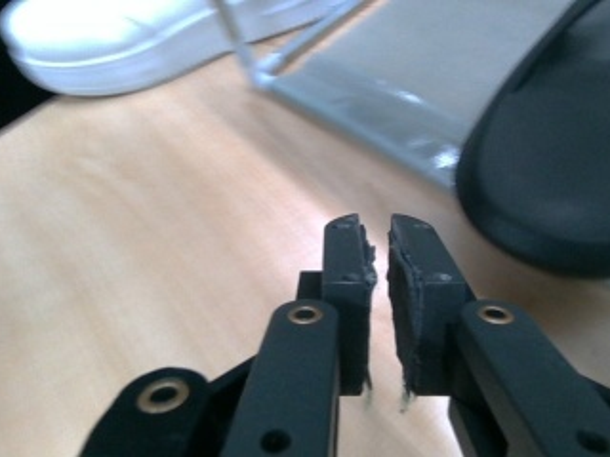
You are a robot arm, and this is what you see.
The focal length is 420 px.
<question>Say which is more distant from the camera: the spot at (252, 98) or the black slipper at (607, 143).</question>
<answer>The spot at (252, 98).</answer>
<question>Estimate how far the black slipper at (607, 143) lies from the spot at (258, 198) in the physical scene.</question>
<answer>16.4 cm.</answer>
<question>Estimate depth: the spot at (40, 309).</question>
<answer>23.4 cm.</answer>
